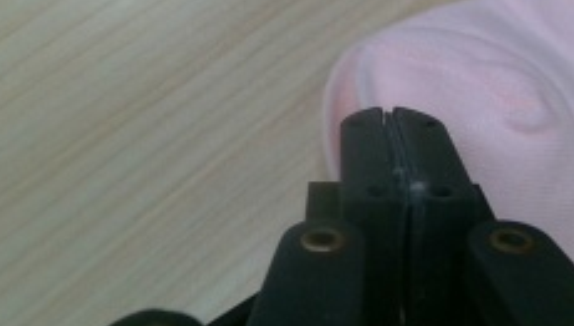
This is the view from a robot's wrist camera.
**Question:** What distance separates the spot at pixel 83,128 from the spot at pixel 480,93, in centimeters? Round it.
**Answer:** 10 cm.

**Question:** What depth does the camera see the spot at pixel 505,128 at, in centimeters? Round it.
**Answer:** 12 cm.

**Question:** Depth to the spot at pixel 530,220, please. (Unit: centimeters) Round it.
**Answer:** 11 cm.

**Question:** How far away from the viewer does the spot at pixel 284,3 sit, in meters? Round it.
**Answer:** 0.16 m.

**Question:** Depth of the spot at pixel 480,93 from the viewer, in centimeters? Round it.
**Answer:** 13 cm.

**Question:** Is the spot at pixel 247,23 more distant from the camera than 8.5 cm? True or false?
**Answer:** True.

